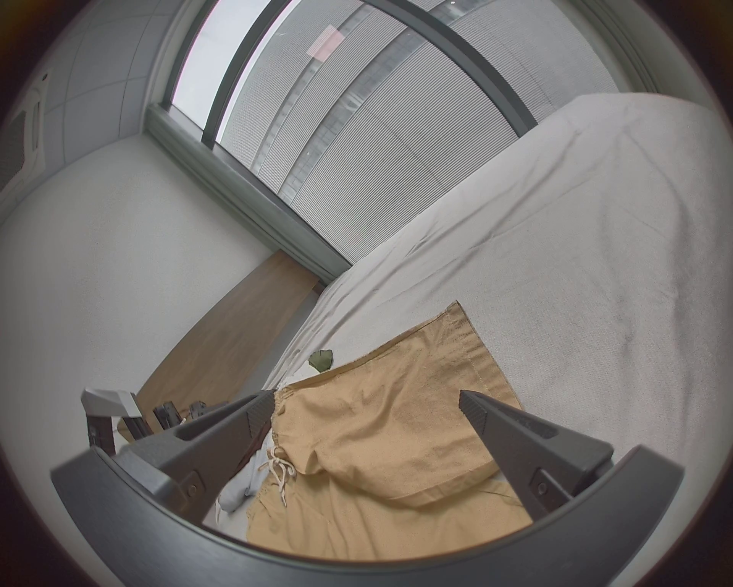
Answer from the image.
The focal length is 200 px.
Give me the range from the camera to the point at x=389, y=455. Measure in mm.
177
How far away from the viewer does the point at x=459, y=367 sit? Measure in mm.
212
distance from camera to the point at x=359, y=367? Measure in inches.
15.2
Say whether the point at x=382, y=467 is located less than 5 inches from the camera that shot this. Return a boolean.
False
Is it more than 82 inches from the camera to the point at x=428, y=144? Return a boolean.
False
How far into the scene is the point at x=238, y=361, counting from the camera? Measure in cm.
88.9
